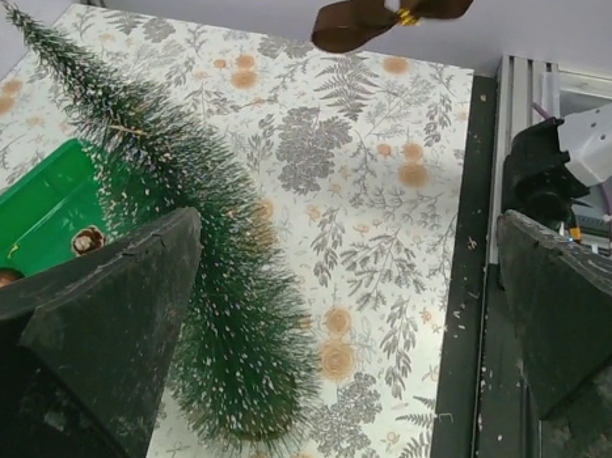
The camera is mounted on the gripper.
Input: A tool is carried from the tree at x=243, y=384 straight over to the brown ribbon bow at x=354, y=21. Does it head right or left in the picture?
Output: right
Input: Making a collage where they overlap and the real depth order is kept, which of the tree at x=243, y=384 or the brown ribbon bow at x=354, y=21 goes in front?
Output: the brown ribbon bow
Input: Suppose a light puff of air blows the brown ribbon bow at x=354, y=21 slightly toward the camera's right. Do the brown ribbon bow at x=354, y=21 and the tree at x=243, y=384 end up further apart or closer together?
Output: further apart
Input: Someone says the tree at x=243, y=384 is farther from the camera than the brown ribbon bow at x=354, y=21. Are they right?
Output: yes
